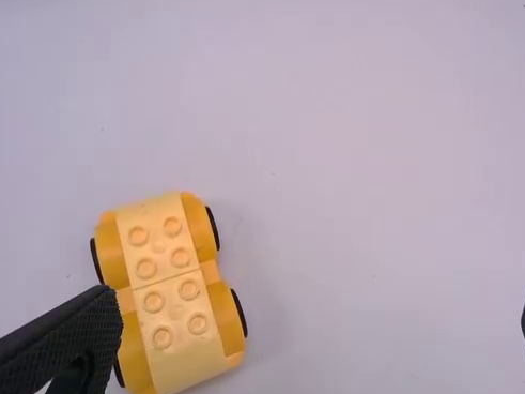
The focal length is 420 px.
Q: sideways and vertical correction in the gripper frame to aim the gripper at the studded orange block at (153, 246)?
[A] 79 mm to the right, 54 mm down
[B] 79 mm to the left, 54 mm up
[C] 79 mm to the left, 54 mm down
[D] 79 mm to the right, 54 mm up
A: C
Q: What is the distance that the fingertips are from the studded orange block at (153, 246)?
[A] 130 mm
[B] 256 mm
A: A
